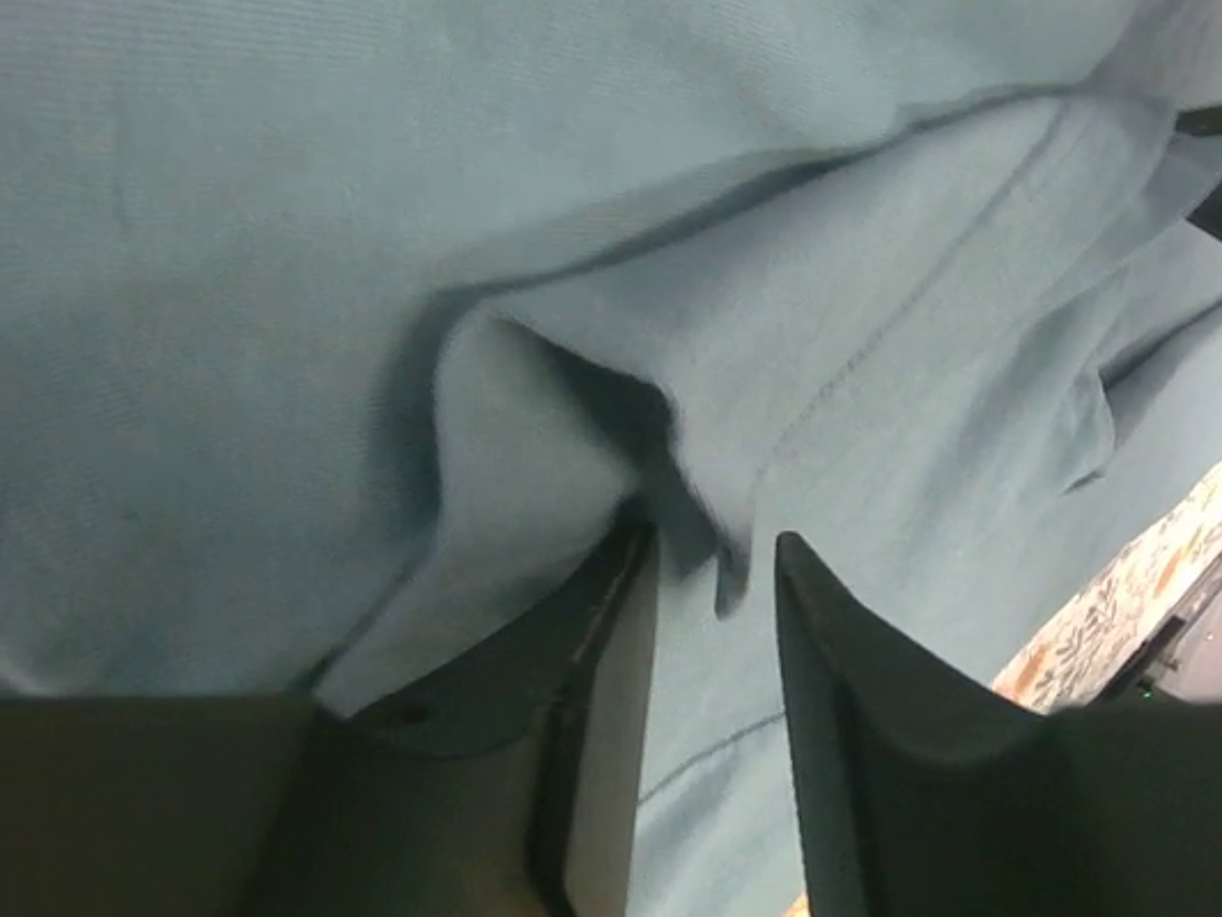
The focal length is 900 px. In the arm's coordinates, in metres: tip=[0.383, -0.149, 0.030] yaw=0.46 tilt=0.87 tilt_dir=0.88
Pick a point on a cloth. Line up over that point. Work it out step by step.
Cloth: at (451, 217)
Where the gripper would land: (704, 544)
Offset right in the image ≈ -0.032 m
Offset up in the image ≈ 0.060 m
Image right, in the arm's axes = (cos(yaw), sin(yaw)) = (cos(0.46), sin(0.46)) = (0.896, 0.444)
Image up, in the arm's axes = (-sin(yaw), cos(yaw)) = (-0.444, 0.896)
Move = offset right × image right + offset up × image up = -0.032 × (0.896, 0.444) + 0.060 × (-0.444, 0.896) = (-0.055, 0.040) m
New position = tip + move = (0.383, -0.149) + (-0.055, 0.040) = (0.328, -0.109) m
Distance to move = √((-0.055)² + 0.040²) = 0.068 m
Lined up before the move (within 0.02 m)? 0.068 ≥ 0.02, so no
